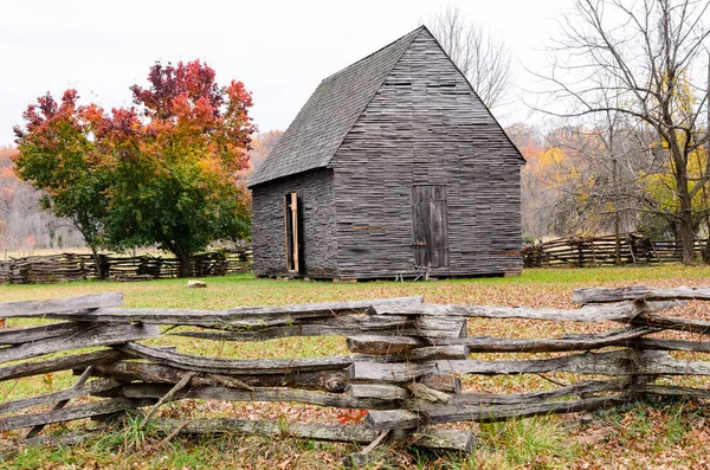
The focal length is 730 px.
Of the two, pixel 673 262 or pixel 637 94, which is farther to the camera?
pixel 673 262

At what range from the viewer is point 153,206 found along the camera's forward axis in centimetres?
2991

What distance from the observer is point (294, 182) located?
926 inches

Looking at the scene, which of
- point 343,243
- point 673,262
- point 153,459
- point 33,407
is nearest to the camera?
point 153,459

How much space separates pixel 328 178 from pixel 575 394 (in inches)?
602

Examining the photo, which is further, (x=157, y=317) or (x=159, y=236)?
(x=159, y=236)

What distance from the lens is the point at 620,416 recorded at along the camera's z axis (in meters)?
6.27

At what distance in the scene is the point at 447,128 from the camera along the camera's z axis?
21.5m

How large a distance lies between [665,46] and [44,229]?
69286 mm

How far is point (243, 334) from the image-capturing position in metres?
5.68

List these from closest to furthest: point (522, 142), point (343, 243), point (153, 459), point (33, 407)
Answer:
1. point (153, 459)
2. point (33, 407)
3. point (343, 243)
4. point (522, 142)

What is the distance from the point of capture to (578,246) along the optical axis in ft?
99.2

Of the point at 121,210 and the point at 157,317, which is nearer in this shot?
the point at 157,317

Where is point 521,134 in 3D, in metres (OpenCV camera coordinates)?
(12.49, -7.56, 54.78)

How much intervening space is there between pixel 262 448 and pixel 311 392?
575mm

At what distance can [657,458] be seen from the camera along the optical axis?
18.6 feet

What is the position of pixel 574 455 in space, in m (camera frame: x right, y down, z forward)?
(1.71, 1.71, 5.68)

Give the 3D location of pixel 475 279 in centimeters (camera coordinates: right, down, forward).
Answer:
(344, 129, 2086)

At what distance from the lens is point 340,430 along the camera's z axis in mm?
5566

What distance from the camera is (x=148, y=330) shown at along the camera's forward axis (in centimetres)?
562

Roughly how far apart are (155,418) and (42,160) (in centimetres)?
2732

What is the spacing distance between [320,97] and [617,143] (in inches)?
464

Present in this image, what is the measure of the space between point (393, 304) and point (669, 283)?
44.9ft
